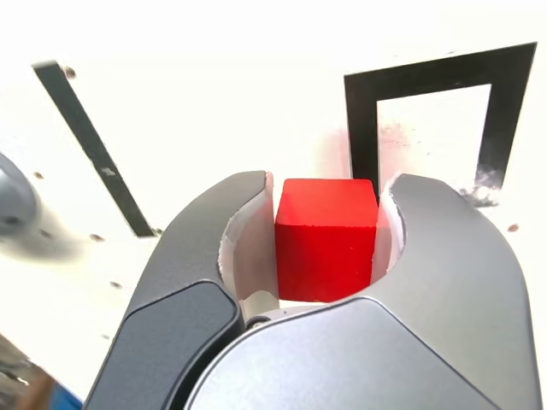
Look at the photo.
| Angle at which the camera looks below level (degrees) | 52 |
